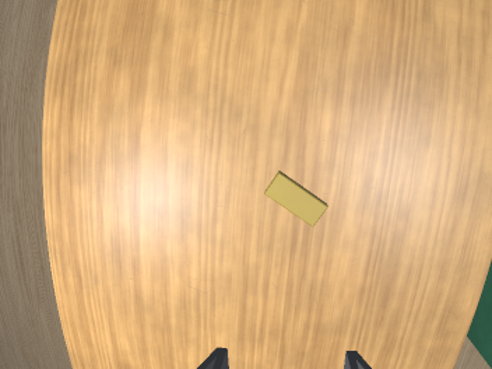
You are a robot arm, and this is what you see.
Q: What horizontal-and-vertical displacement aligns the gripper with the block? A rough figure will do.
A: Right by 6 mm / up by 3 mm.
Q: Determine the lateral and vertical displacement of the end effector required to align it with the spot at pixel <225, 133> in the end effector's frame. A rough figure will do.
A: Left by 71 mm / up by 74 mm.
Q: How much reach is still needed along the approach axis to get level with the block? A rough figure will do.
A: 268 mm.
Q: Report the horizontal and vertical correction that brings the gripper in line with the spot at pixel <245, 49>. A rough figure will do.
A: Left by 49 mm / up by 169 mm.
Q: How far away along the pointing direction is the spot at pixel <245, 49> from the gripper fingertips? A rough figure will do.
A: 286 mm.
Q: How far does the TCP still need to travel forward to reach the level of the spot at pixel <225, 133>? A rough figure will do.
A: 287 mm.
